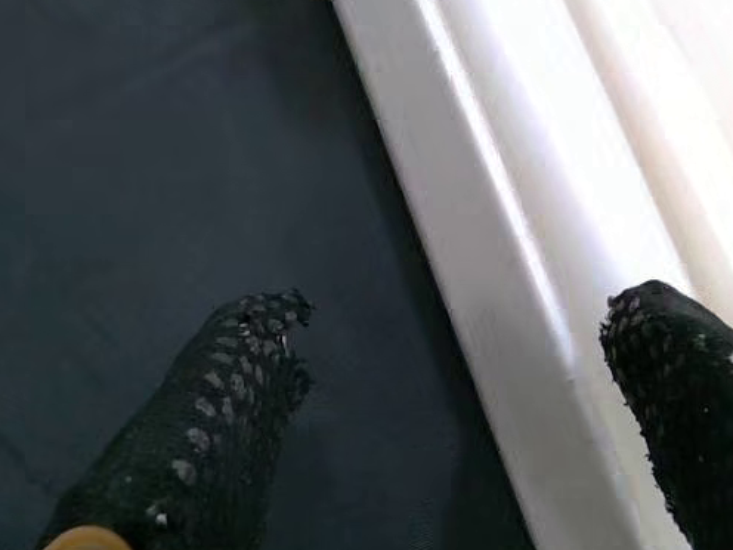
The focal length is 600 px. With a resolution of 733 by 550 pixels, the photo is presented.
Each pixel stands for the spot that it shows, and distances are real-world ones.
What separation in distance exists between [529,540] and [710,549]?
0.293 feet

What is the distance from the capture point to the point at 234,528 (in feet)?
0.230

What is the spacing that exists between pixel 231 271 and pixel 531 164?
0.263 ft

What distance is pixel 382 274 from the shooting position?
162 mm

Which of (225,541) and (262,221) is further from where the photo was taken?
(262,221)

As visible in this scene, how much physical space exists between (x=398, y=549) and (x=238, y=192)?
3.87 inches

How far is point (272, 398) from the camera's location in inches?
3.38

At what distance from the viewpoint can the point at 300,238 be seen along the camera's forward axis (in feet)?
0.524

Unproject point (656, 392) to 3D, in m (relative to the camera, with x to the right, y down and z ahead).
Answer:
(0.041, 0.016, 0.081)

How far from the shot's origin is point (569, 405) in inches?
4.09

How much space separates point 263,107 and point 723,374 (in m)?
0.136

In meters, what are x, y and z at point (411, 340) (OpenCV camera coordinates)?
(0.012, 0.017, 0.158)

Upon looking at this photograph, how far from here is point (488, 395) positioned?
0.440ft

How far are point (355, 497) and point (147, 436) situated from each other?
0.291 feet

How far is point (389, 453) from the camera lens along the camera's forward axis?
0.483 feet

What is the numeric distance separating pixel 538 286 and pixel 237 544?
66 mm

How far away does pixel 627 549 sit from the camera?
0.319 ft

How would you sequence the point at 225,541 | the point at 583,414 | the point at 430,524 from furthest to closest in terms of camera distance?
1. the point at 430,524
2. the point at 583,414
3. the point at 225,541

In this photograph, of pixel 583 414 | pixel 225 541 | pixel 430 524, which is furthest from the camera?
pixel 430 524

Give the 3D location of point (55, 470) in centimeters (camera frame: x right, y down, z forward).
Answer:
(-6.7, 4.2, 13.3)

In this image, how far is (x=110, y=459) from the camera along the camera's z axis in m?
0.064

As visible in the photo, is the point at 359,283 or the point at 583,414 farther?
the point at 359,283
